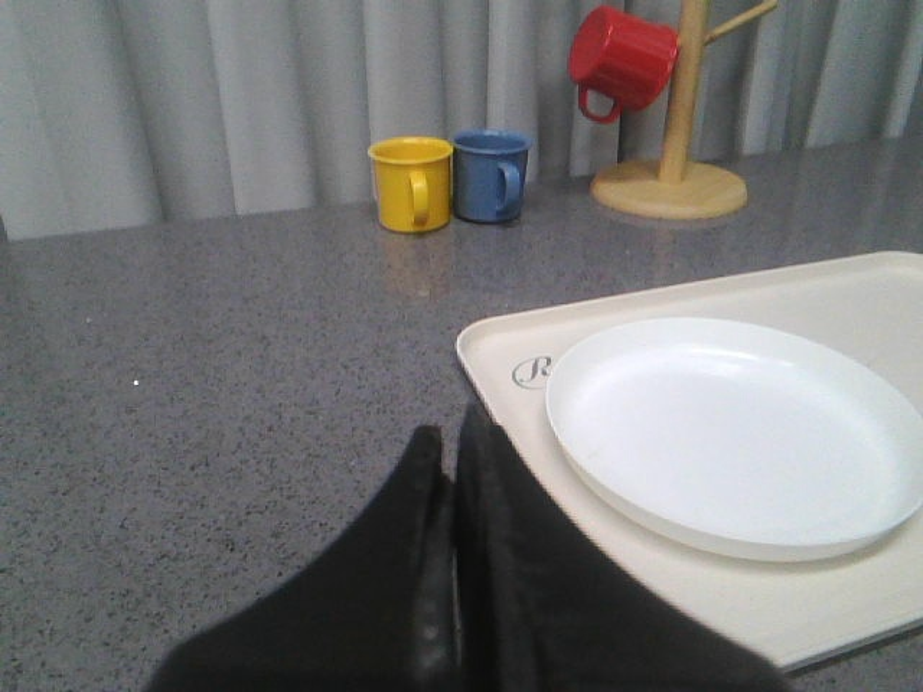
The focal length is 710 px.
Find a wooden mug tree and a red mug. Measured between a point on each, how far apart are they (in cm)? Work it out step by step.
Wooden mug tree: pixel (674, 186), depth ≈ 69.7 cm
Red mug: pixel (623, 56), depth ≈ 59.9 cm
Difference in the image plane ≈ 11.6 cm
Depth difference = 69.7 − 59.9 = 9.8 cm
Straight-line distance = √(difference in the image plane² + depth difference²) = √(11.6² + 9.8²) = 15.2 cm
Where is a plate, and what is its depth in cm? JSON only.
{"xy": [744, 440], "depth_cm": 36.4}
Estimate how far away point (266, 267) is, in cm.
57.7
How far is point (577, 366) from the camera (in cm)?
40.4
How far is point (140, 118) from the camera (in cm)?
62.5
